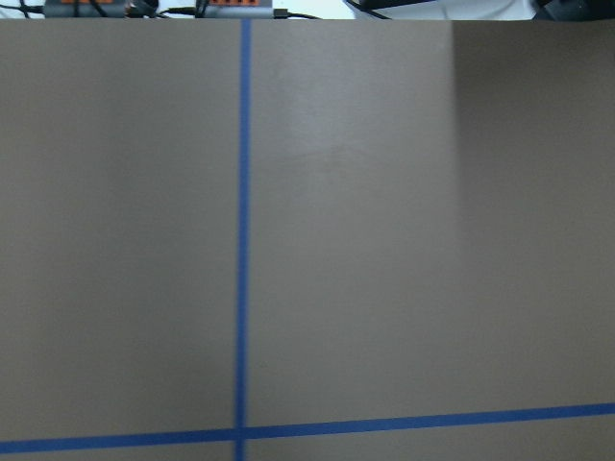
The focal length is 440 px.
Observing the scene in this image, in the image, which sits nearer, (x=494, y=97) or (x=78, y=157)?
(x=78, y=157)

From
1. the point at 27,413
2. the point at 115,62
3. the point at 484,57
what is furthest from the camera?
the point at 484,57

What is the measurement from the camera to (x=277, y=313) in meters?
0.408

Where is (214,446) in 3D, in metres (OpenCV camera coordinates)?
(-0.082, 0.189, 0.386)

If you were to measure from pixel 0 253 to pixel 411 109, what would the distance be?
411 mm

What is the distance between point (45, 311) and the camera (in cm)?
39.4

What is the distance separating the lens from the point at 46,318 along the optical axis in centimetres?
39.3

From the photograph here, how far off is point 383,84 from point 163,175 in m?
0.237

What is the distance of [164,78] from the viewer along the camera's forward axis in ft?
1.434

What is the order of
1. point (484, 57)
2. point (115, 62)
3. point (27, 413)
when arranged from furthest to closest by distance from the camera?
1. point (484, 57)
2. point (115, 62)
3. point (27, 413)

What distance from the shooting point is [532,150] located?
453mm

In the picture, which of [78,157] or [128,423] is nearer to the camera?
[128,423]

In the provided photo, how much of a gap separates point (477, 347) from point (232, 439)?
0.238m

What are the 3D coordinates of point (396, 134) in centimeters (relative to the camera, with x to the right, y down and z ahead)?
(8.8, -9.4, 44.5)

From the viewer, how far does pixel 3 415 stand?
14.87 inches

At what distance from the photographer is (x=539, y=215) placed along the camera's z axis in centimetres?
44.3

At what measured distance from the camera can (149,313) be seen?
40.0 cm

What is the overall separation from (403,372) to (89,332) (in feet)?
0.931

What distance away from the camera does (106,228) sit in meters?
0.410

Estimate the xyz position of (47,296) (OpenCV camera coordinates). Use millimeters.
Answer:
(-233, 60, 396)

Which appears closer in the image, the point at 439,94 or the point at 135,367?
the point at 135,367

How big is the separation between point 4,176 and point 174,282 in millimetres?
187

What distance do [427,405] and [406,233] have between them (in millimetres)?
159
